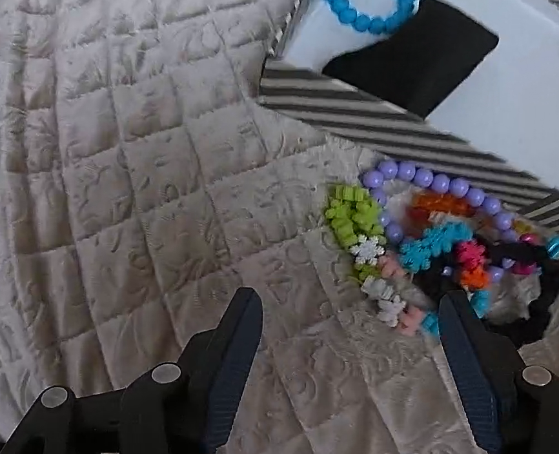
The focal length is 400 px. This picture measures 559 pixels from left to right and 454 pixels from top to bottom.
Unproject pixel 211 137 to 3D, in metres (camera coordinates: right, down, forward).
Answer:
(-0.031, -0.040, 0.174)

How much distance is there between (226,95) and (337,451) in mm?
163

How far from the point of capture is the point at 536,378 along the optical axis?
67mm

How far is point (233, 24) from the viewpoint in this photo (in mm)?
202

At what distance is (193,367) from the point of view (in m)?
0.085

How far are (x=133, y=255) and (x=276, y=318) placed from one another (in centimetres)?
6.1

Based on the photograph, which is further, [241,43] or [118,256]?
[241,43]

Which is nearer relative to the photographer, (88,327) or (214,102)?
(88,327)

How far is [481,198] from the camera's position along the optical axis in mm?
168

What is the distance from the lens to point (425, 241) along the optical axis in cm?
15.0

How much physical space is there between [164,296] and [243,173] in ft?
0.202

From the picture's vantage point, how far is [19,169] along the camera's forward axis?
146mm

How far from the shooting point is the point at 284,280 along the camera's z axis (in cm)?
15.6

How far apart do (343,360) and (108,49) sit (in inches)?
7.38

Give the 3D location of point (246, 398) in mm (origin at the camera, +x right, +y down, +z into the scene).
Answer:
(-14, 63, 139)

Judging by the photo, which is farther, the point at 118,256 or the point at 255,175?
the point at 255,175

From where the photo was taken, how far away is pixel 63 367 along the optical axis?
0.130m
